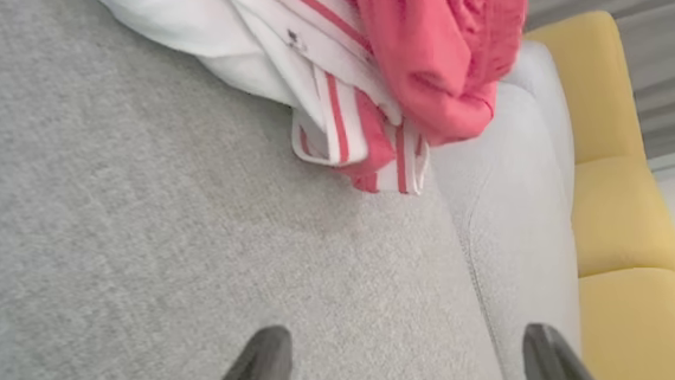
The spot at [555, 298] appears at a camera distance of 84.3cm.
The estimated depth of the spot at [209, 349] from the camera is 15.8cm.
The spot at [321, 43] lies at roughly 20.4cm from the camera.
